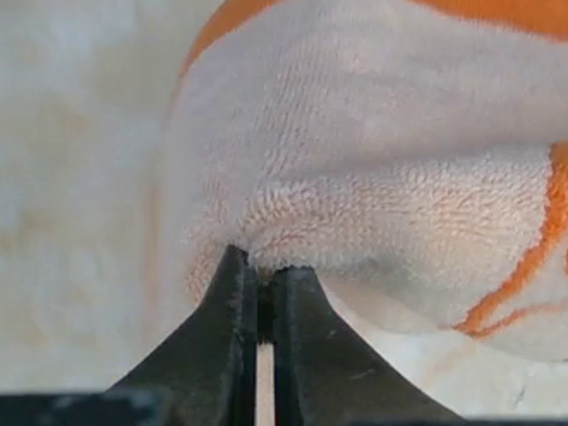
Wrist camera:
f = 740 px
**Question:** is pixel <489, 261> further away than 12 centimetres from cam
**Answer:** yep

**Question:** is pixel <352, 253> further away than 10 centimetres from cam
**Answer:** yep

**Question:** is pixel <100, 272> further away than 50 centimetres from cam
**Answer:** nope

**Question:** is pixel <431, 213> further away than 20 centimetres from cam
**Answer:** nope

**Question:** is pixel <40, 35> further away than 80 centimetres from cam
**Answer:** nope

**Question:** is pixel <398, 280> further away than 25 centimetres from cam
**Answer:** nope

